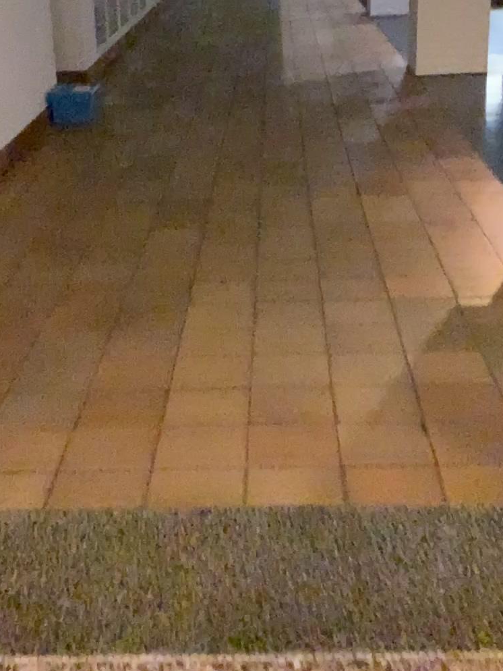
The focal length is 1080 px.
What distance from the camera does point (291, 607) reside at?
2343mm

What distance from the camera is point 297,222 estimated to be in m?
4.82

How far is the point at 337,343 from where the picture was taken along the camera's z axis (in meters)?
3.58

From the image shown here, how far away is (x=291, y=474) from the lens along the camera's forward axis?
2.81 metres

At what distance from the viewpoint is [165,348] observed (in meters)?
3.58

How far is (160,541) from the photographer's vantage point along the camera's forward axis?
2558mm

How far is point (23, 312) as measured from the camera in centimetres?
391

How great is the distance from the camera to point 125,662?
87.0 inches

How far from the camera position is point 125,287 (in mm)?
4122
